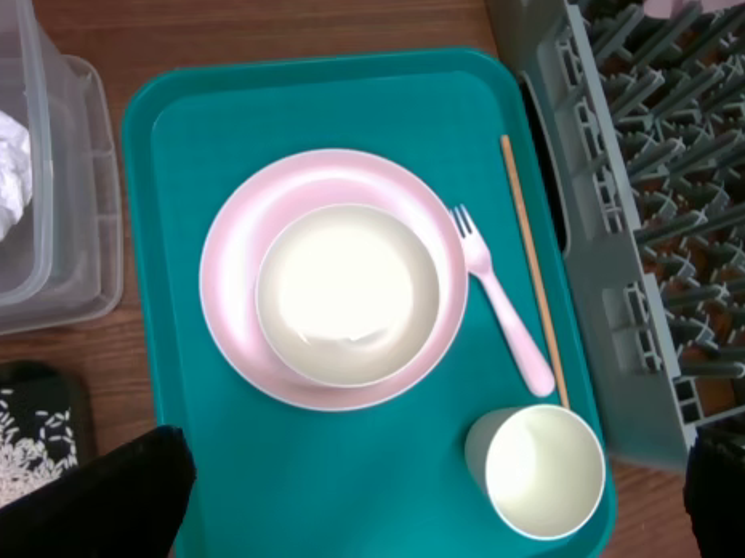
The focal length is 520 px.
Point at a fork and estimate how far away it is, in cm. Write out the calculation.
Location: (532, 364)
Edges: (453, 208), (547, 394)
Size in pixels = √((547 − 453)² + (394 − 208)²) = 208 px
Real size ≈ 16.1 cm
Distance = focal length × real size / size in pixels = 520 × 16.1 / 208 = 40.2 cm
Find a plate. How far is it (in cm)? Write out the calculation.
Location: (322, 178)
Edges: (201, 306), (462, 254)
Size in pixels = √((462 − 201)² + (306 − 254)²) = 266 px
Real size ≈ 18.5 cm
Distance = focal length × real size / size in pixels = 520 × 18.5 / 266 = 36.2 cm
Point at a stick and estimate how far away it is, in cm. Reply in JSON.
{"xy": [505, 140], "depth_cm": 43.1}
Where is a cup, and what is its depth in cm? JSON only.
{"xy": [532, 451], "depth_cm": 37.0}
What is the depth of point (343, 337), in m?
0.377
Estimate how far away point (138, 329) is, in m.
0.356
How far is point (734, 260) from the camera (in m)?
0.429
